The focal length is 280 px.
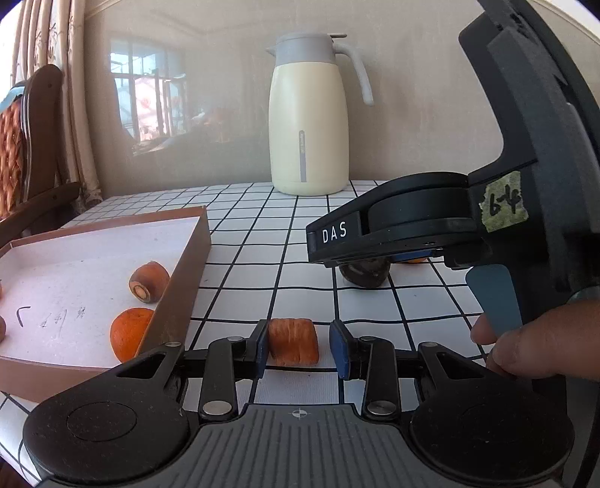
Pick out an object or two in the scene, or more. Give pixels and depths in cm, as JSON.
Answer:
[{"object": "carrot chunk", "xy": [293, 341], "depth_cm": 13.1}]

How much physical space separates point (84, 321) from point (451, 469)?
0.835 ft

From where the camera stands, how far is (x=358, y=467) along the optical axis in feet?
0.140

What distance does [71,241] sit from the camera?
26.3cm

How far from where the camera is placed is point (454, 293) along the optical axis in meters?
0.204

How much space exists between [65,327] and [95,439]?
0.670ft

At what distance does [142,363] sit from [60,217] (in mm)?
668

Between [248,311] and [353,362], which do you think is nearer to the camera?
[353,362]

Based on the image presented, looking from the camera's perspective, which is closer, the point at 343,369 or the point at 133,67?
the point at 343,369

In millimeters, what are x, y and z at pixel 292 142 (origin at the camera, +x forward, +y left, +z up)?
(398, 11, 176)

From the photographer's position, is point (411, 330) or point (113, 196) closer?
point (411, 330)

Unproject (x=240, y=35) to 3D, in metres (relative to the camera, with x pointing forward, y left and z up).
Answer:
(0.425, 0.120, 0.454)

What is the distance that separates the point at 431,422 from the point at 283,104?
0.431m

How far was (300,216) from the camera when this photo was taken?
0.366m

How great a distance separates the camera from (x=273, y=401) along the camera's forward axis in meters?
0.133

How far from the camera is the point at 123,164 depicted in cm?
56.7

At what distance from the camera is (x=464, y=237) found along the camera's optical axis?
0.273 ft

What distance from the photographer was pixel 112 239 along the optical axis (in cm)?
27.0
